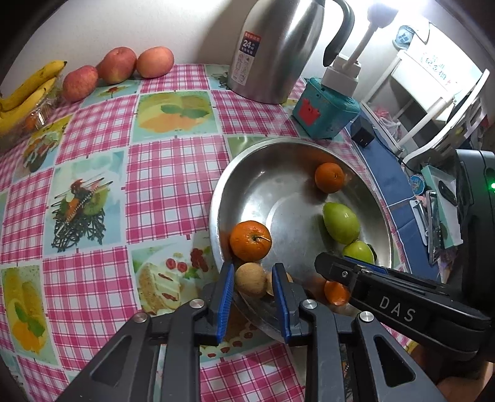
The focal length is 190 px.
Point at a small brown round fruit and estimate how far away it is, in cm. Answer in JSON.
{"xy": [250, 275], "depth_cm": 12.0}
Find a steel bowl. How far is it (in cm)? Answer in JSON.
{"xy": [269, 186], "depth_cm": 21.7}
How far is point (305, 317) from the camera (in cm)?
7.5
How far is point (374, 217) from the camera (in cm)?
22.7
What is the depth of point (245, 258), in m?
0.160
